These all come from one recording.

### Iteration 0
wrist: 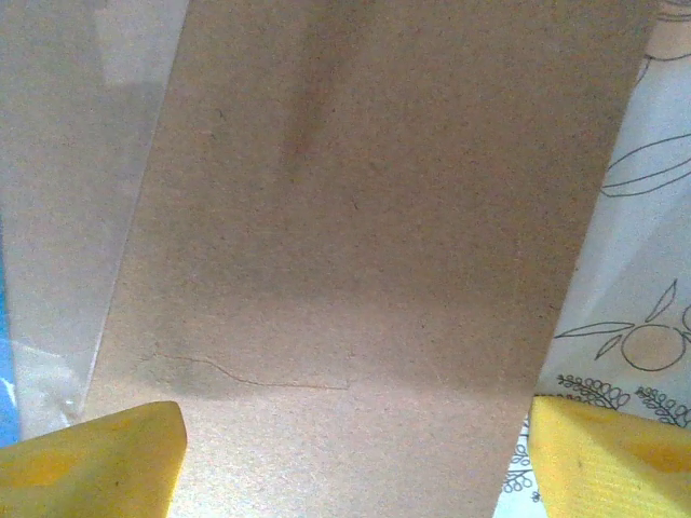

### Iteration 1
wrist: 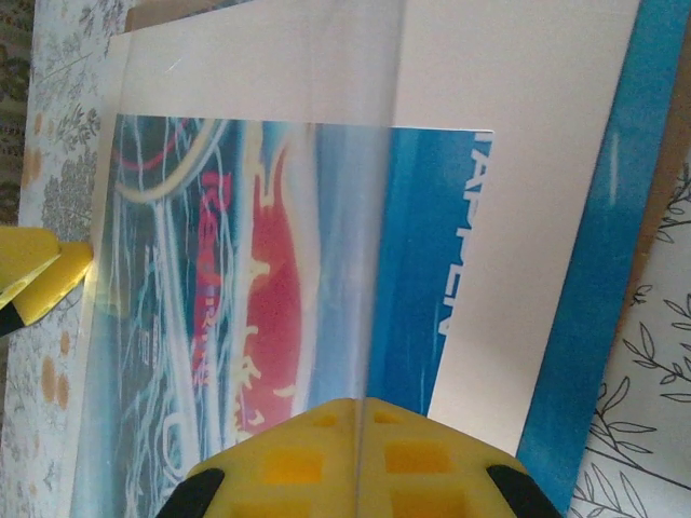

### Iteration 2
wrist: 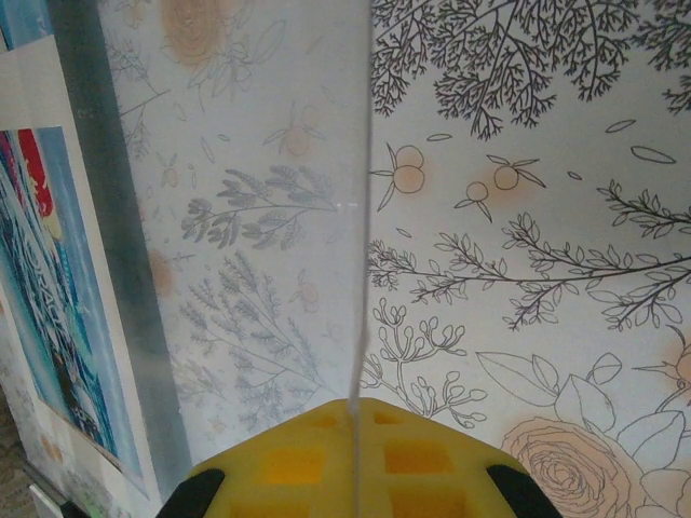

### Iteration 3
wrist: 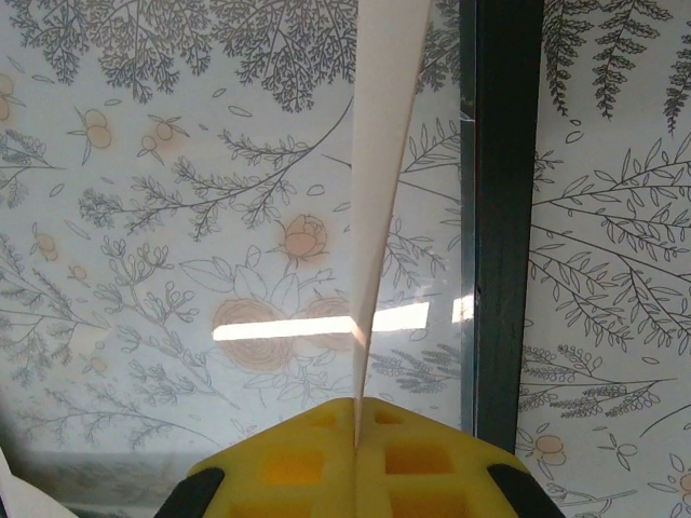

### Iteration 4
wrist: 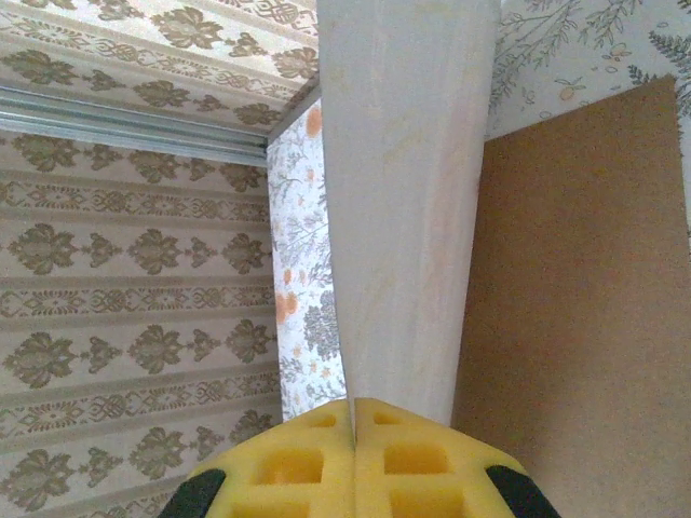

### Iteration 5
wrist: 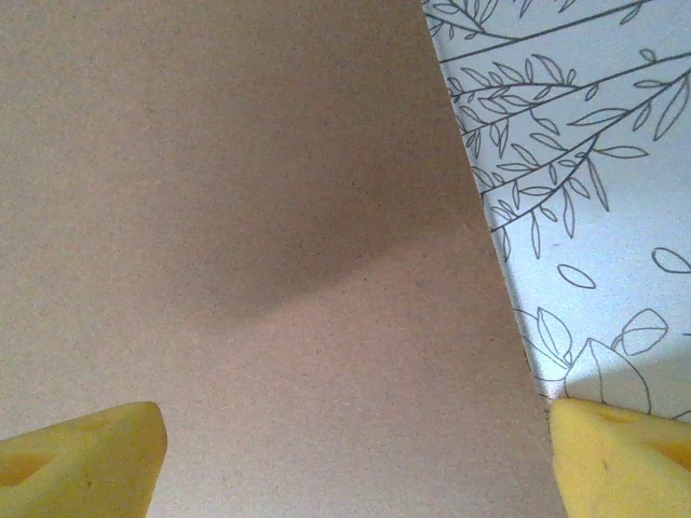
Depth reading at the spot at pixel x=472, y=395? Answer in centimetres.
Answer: 10.2 cm
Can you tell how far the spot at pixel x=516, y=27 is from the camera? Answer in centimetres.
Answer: 7.4 cm
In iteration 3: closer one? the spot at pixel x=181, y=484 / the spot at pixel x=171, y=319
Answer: the spot at pixel x=181, y=484
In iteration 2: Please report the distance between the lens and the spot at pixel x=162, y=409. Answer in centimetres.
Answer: 29.2 cm
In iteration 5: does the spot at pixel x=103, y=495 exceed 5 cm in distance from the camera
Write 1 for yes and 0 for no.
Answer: 1
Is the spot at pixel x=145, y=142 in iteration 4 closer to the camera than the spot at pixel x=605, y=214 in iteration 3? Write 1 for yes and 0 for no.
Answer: 0
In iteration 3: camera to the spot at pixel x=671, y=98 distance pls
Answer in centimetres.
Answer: 12.0 cm
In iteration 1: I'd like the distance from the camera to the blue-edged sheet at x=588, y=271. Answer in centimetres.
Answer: 9.6 cm
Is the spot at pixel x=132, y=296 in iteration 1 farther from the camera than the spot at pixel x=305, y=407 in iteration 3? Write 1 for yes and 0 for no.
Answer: 1
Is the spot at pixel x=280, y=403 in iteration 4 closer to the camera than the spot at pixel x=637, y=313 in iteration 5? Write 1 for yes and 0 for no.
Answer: 0
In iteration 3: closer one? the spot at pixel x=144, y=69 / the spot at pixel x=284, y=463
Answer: the spot at pixel x=284, y=463
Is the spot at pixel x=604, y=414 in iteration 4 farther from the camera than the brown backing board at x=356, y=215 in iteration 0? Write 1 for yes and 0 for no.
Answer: 1
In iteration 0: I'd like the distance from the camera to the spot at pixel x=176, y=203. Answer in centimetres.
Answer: 8.8 cm
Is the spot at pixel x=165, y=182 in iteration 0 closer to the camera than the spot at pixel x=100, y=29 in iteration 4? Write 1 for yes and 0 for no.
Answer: 1
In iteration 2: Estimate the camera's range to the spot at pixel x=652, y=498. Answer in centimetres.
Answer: 11.5 cm
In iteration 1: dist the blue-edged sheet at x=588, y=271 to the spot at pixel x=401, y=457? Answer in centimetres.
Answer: 6.0 cm
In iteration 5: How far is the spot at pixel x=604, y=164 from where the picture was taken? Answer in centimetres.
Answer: 7.1 cm
